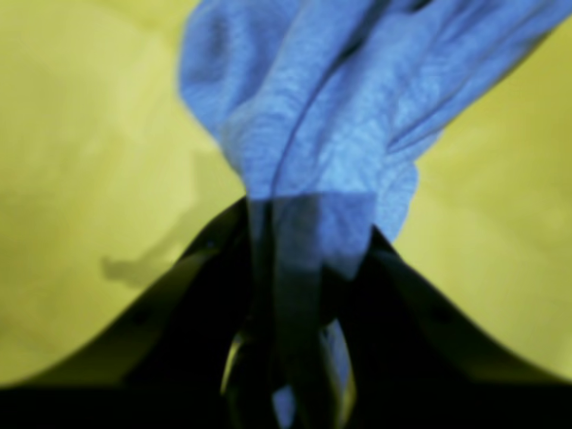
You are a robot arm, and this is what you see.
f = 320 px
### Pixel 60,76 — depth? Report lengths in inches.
roughly 9.2 inches

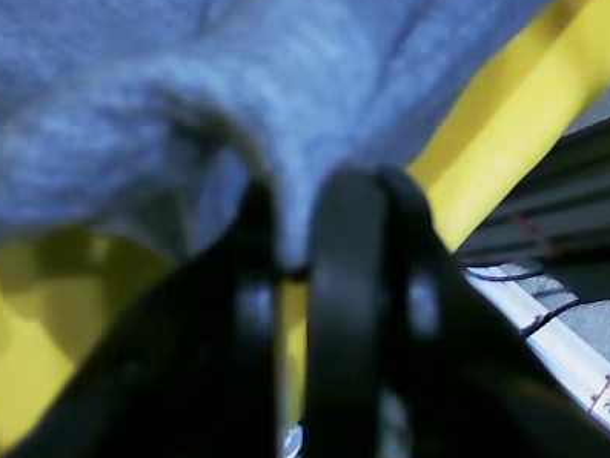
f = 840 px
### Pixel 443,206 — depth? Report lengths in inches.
roughly 10.2 inches

